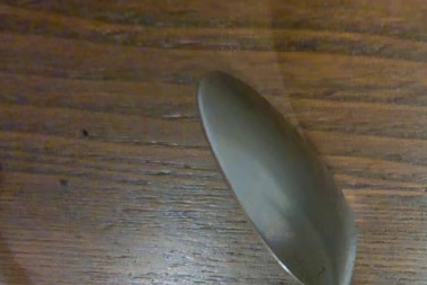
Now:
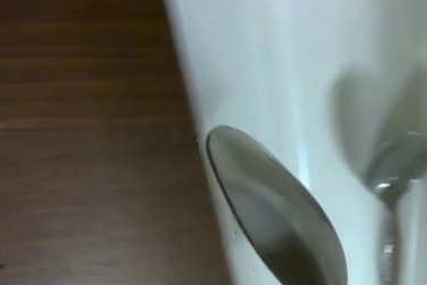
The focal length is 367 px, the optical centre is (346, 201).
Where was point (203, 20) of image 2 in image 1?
out of view
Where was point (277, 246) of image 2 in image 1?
moved
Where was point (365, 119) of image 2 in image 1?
out of view
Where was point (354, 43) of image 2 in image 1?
out of view
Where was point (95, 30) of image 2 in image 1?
out of view
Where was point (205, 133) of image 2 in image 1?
out of view
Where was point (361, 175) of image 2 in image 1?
out of view
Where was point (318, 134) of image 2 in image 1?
out of view
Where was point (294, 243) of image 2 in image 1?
moved
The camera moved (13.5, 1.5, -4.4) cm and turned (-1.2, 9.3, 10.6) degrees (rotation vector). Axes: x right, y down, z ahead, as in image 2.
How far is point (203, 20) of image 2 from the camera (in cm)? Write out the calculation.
In image 1: out of view, so can't triangulate
Estimated depth ≈ 12.2 cm
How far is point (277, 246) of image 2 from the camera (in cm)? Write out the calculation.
In image 1: it moved, so can't triangulate
Estimated depth ≈ 9.2 cm
